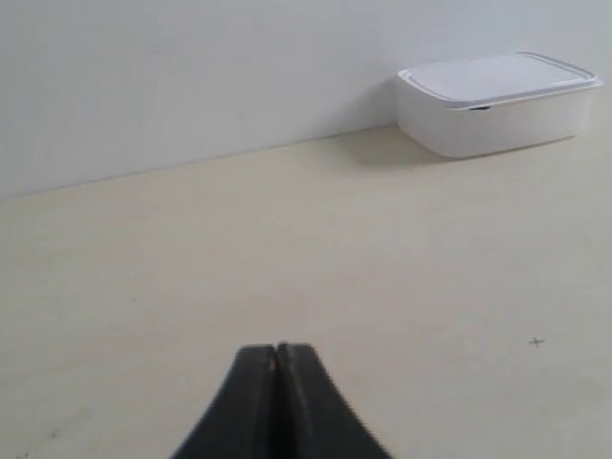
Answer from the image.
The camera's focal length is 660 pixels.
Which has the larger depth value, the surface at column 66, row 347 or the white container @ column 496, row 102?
The white container @ column 496, row 102 is further.
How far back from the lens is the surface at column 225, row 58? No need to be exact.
That's 26 in.
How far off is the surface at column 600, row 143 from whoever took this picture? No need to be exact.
Close to 27 in.
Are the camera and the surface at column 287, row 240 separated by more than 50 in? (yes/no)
no
